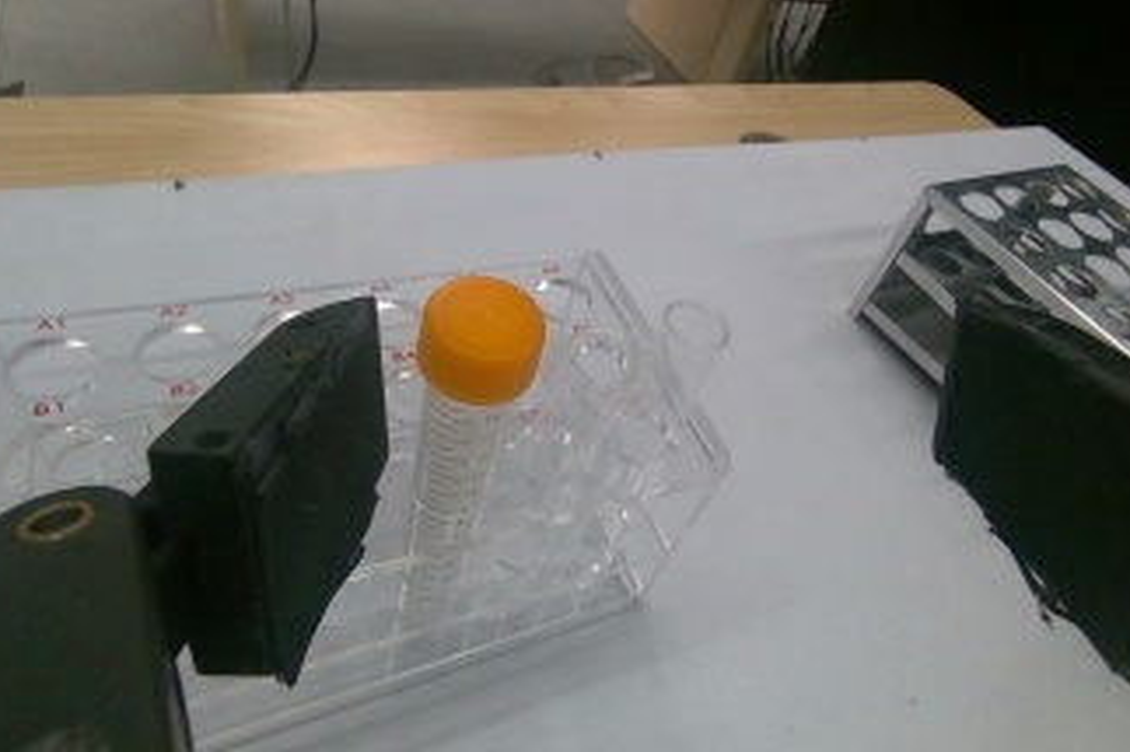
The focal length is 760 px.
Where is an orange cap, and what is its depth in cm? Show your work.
Pixel: (477, 355)
Edges: (420, 326), (539, 355)
Span in the image = √((539 − 420)² + (355 − 326)²) = 122 px
Real span ≈ 2.0 cm
Distance = focal length × real span ÷ span in the image = 760 × 2.0 ÷ 122 = 12.5 cm
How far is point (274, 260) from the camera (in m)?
0.294
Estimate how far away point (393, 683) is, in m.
0.197
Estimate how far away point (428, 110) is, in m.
0.431
